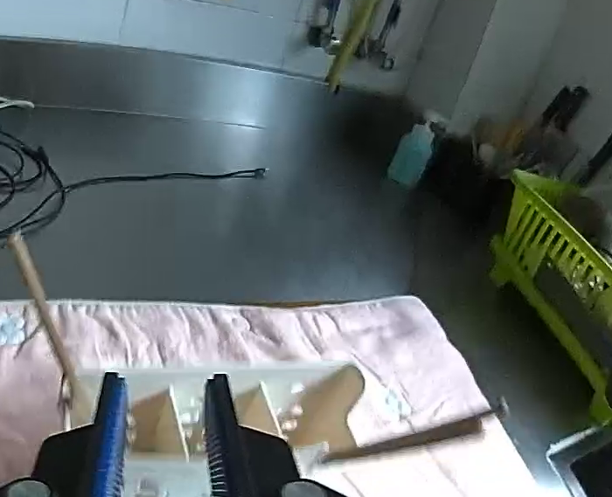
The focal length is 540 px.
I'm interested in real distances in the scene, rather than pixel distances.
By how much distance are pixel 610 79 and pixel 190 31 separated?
87.4 cm

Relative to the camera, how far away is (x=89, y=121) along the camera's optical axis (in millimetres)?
859

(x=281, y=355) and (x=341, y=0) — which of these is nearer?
(x=281, y=355)

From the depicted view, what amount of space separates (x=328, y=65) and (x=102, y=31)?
46.5 centimetres

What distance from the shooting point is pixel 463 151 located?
43.32 inches

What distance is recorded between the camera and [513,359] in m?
0.749

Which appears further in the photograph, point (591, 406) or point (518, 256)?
point (518, 256)

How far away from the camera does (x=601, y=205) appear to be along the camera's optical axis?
0.829m

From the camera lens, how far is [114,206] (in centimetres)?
68.2

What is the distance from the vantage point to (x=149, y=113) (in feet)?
3.159

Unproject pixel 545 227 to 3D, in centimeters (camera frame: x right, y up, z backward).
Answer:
(39.1, 3.3, -81.1)

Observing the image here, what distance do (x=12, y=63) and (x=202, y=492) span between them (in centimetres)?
80.7

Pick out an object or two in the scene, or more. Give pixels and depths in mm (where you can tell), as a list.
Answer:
- holder [249,407]
- steel counter [205,180]: 828 mm

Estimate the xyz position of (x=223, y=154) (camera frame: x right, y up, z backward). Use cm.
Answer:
(-14.2, 16.6, -92.8)

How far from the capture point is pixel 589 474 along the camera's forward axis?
60.8 centimetres

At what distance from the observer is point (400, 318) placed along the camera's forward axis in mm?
679

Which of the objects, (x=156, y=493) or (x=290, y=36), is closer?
(x=156, y=493)

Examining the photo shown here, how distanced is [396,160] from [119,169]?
58.2cm
